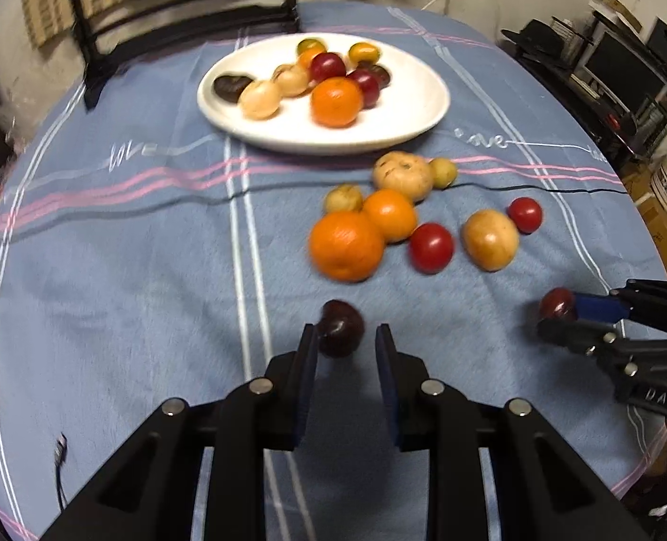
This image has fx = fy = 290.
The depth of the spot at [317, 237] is 164 mm.
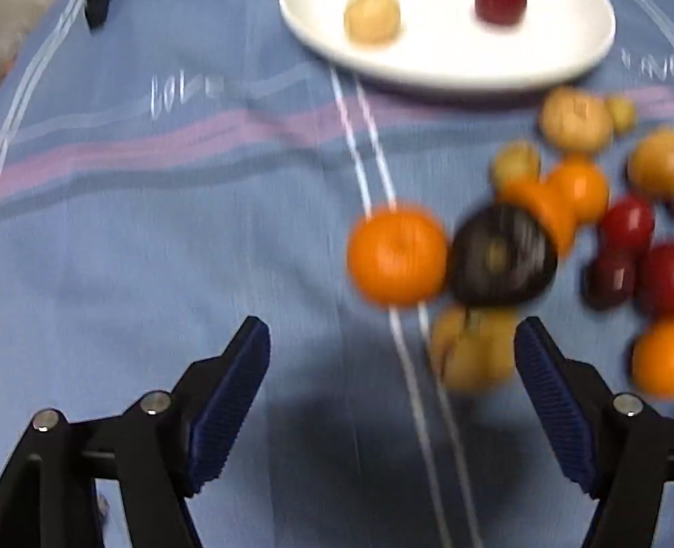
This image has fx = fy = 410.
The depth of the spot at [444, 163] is 212 mm.
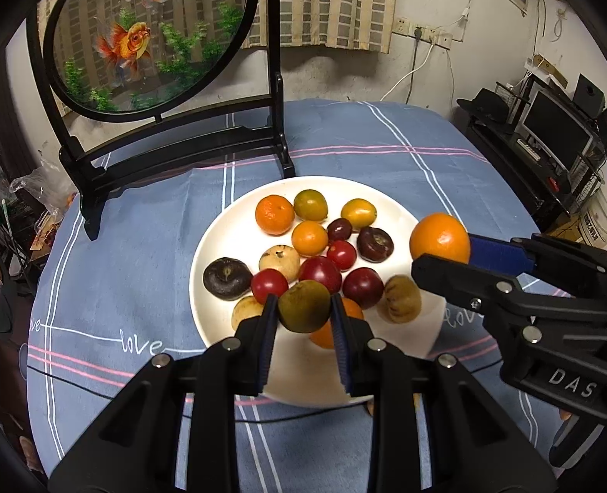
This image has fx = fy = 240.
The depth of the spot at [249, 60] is 682 mm.
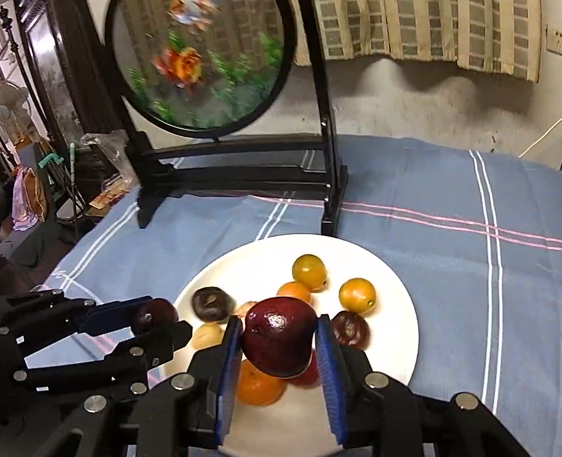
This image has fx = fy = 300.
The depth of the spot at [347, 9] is 666 mm.
